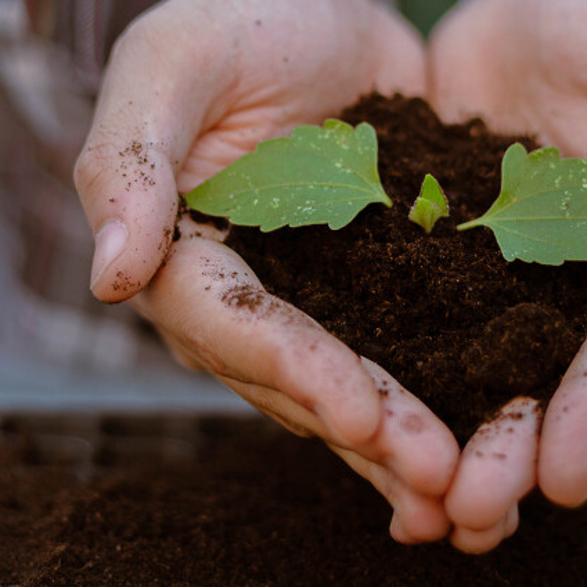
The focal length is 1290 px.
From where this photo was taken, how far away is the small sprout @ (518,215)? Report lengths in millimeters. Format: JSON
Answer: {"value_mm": 310}
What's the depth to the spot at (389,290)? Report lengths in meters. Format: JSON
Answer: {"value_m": 0.308}
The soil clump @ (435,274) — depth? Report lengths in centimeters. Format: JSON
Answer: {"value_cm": 30.5}
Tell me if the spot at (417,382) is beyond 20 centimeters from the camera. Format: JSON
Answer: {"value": true}
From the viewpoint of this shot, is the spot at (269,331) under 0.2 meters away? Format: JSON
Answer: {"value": false}
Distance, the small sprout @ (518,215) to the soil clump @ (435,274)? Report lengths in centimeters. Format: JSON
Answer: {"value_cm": 2.5}
